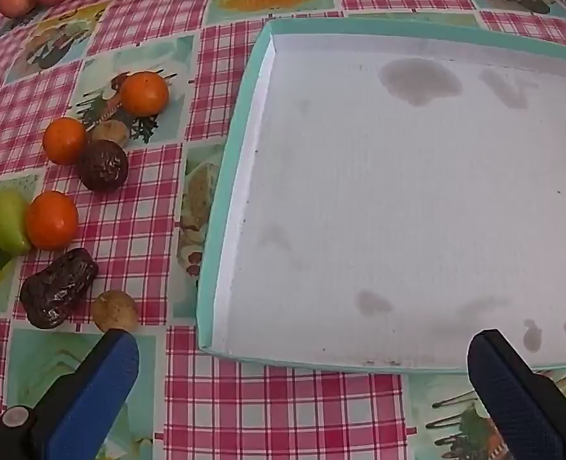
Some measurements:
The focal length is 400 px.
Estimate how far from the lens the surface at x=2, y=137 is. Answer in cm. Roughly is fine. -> about 30 cm
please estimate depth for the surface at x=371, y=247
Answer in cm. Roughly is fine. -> about 21 cm
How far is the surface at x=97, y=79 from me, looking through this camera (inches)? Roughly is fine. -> about 12 in
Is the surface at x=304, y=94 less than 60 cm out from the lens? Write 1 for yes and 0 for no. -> 1
